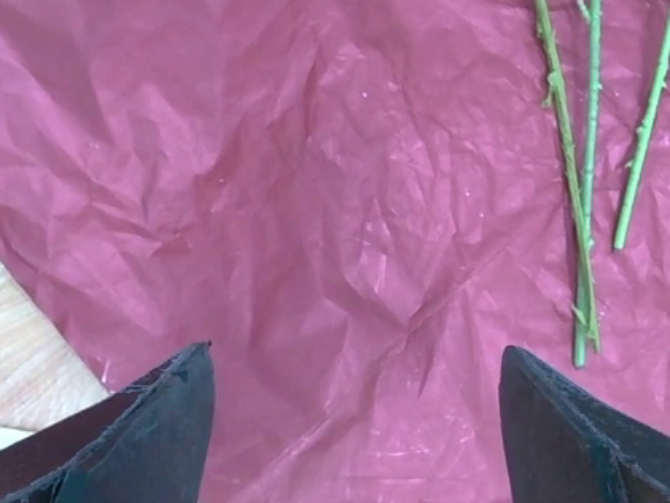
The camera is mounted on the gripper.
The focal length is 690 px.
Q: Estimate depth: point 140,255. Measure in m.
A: 0.312 m.
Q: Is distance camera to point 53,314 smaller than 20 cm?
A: No.
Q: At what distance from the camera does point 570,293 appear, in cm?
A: 34.2 cm.
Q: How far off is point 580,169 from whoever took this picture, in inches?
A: 13.8 in.
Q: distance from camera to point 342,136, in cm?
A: 33.3 cm.
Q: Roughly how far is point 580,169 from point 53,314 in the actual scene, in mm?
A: 263 mm.
